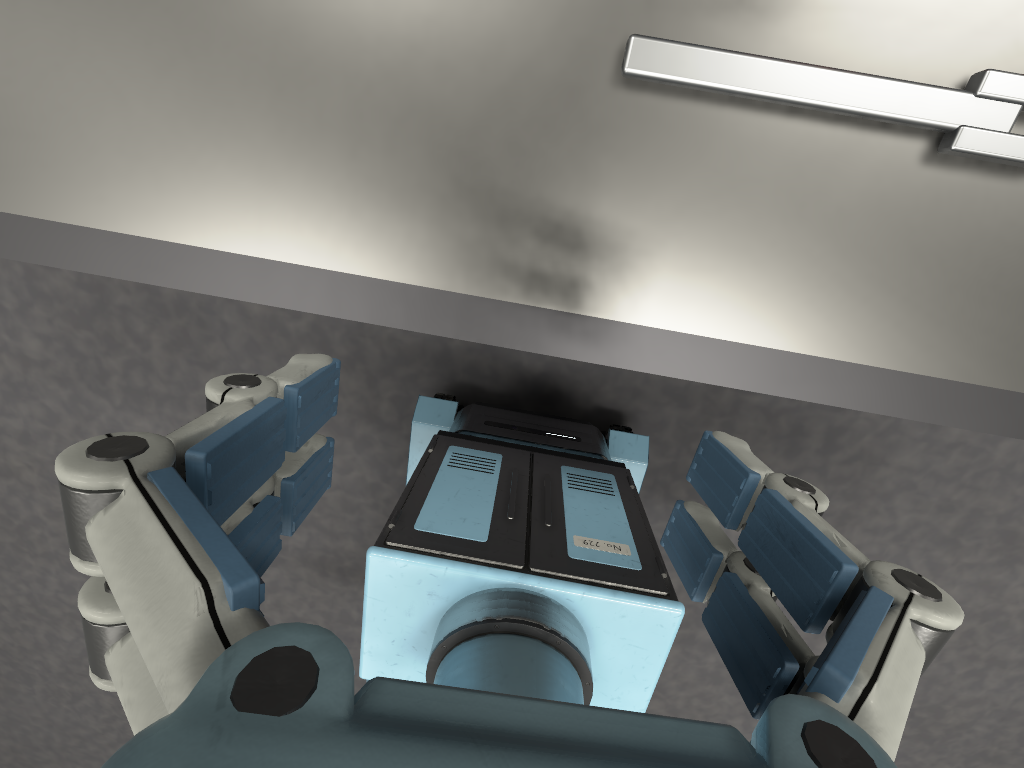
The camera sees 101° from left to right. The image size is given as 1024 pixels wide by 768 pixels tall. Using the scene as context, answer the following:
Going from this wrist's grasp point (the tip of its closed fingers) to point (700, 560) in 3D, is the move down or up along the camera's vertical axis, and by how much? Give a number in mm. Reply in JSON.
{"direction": "down", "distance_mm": 29}

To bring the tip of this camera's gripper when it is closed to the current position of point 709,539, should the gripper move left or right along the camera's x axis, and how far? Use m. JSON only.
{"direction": "right", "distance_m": 0.061}

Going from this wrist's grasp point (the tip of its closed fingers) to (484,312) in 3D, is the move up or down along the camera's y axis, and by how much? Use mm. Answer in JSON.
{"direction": "up", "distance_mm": 71}

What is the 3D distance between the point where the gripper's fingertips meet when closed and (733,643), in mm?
79

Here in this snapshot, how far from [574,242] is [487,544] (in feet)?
1.433

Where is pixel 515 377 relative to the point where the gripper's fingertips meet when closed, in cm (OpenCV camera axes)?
(0.8, -4.2, 92.4)

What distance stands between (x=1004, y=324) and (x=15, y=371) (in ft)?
6.174

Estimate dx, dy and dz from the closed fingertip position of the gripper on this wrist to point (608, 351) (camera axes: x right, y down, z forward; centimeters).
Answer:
(6.2, -4.6, 12.9)

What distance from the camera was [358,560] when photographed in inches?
51.47

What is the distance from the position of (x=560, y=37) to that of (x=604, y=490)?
646mm

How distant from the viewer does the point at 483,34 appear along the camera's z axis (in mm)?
223

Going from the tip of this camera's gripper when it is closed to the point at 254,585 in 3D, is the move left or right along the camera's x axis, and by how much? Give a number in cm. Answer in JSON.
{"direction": "left", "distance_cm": 3.4}

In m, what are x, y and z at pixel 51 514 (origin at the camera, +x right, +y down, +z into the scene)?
(-1.434, 0.406, 1.329)

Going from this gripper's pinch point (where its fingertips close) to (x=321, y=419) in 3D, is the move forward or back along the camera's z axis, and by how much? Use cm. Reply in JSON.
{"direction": "back", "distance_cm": 2.0}

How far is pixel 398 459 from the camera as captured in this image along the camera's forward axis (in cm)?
117.5

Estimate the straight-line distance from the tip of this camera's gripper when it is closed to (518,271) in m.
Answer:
0.150

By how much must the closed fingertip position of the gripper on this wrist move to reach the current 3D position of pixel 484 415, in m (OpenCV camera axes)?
(-0.063, 0.046, 0.816)

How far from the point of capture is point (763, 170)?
235 millimetres

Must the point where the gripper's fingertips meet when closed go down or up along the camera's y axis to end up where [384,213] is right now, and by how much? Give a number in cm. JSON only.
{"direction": "up", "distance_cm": 12.8}

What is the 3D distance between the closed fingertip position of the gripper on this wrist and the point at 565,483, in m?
0.617
